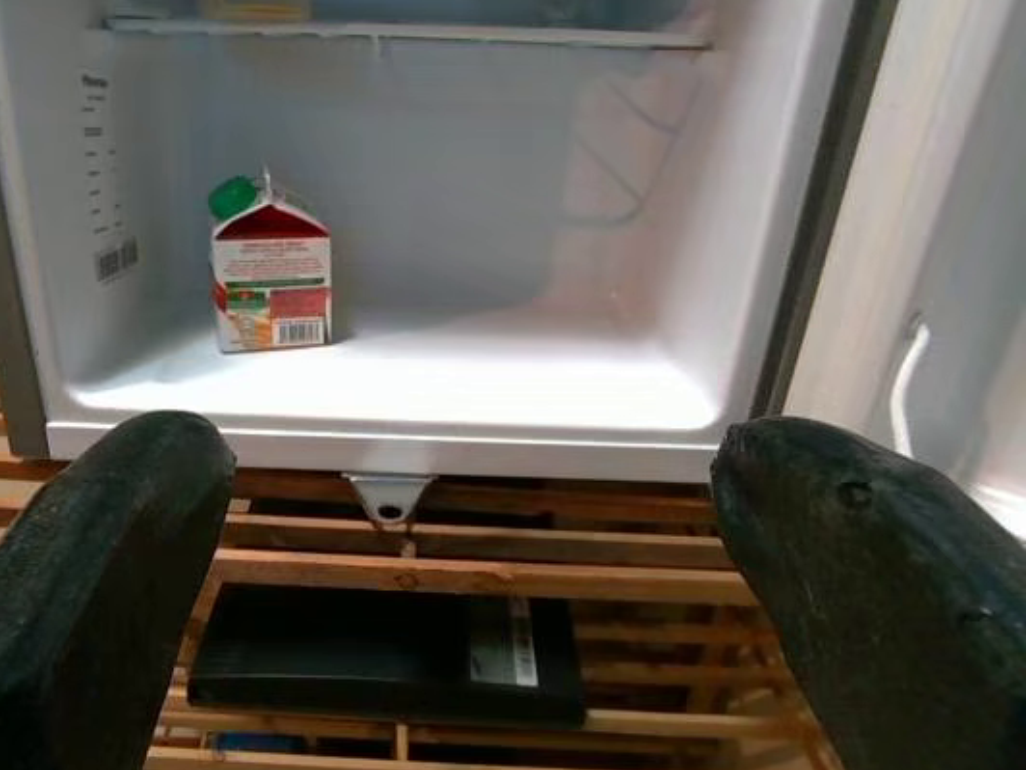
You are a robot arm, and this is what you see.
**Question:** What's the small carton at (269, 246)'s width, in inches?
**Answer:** 2.7 in

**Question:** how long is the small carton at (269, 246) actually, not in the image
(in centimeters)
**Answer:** 10.5 cm

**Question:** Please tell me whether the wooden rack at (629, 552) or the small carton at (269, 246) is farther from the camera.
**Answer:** the small carton

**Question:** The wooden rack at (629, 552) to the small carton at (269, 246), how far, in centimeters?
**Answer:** 26.1 cm

